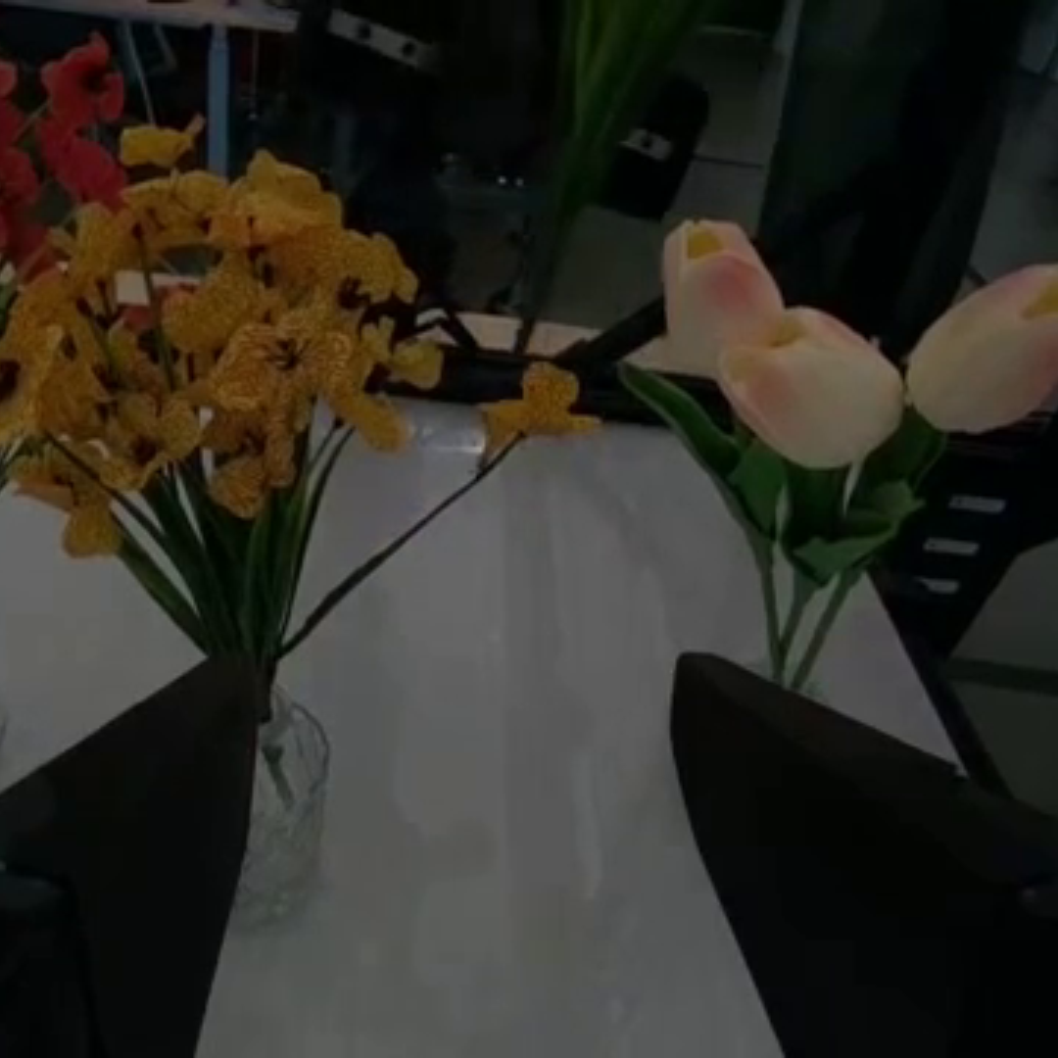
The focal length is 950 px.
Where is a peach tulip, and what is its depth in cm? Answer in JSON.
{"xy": [1000, 348], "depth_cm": 22.1}
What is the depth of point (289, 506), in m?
0.266
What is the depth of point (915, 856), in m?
0.065
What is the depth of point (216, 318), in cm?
23.7
